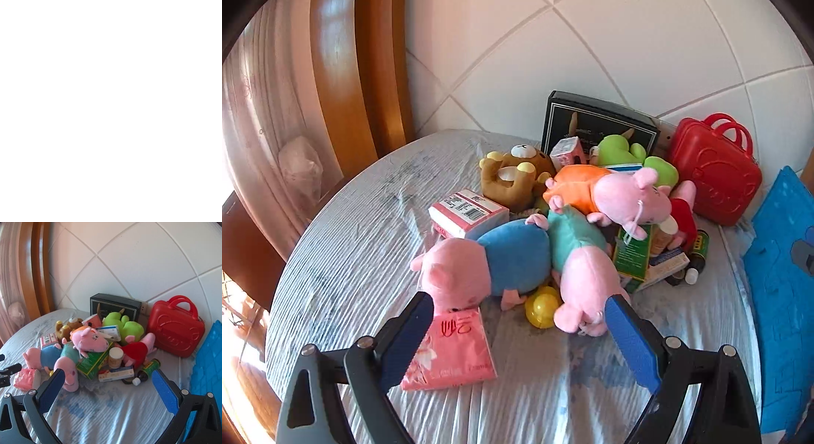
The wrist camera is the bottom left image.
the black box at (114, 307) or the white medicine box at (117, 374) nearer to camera The white medicine box.
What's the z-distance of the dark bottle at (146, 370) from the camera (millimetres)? 370 mm.
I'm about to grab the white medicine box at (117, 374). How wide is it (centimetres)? 4.3 cm.
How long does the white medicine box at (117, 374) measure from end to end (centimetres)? 13.2 cm.
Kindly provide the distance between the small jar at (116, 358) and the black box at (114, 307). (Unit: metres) 0.284 m.
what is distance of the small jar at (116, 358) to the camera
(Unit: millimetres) 355 mm.
